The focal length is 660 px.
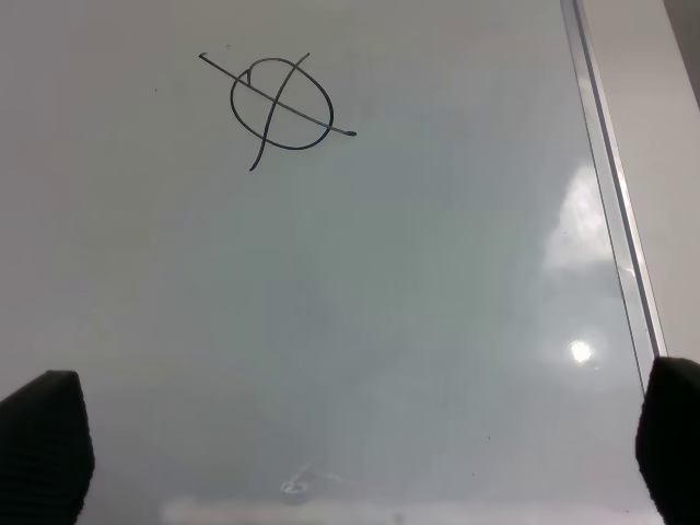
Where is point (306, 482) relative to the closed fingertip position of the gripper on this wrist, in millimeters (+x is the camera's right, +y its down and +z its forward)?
(-26, 80, 220)

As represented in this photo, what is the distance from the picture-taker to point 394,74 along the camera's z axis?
1.678 ft

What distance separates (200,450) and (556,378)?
0.651ft

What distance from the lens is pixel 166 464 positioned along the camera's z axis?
0.35m

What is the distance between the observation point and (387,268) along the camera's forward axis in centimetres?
41.7

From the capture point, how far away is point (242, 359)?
0.38 m

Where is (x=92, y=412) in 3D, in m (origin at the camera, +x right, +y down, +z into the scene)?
(-0.140, 0.080, 0.365)

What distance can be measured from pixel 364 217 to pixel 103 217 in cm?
17.4

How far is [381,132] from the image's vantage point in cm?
48.0

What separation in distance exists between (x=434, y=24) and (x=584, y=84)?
13.1 centimetres

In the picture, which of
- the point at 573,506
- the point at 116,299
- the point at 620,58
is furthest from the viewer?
the point at 620,58

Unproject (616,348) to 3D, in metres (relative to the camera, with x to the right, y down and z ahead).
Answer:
(0.154, 0.047, 0.381)

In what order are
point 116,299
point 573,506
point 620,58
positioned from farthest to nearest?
point 620,58 > point 116,299 > point 573,506

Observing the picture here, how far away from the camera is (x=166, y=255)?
42.5 cm

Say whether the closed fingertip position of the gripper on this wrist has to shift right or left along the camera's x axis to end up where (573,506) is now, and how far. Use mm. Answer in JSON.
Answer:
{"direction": "right", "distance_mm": 107}

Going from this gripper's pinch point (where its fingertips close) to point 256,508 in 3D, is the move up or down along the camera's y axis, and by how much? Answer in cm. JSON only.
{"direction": "down", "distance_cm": 9.0}

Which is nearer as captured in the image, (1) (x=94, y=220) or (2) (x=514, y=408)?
(2) (x=514, y=408)

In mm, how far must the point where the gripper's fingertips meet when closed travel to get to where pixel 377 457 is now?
237

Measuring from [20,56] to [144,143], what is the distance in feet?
0.47

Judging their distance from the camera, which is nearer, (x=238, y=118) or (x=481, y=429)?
(x=481, y=429)

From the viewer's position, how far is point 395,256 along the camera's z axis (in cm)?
42.2

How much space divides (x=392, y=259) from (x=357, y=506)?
6.09 inches

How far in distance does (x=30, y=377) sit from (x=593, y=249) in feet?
1.14

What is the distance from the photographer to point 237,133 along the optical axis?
481 millimetres

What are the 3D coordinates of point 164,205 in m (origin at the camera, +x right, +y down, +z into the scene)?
(-0.124, -0.042, 0.448)

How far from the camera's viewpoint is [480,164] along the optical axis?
0.46m
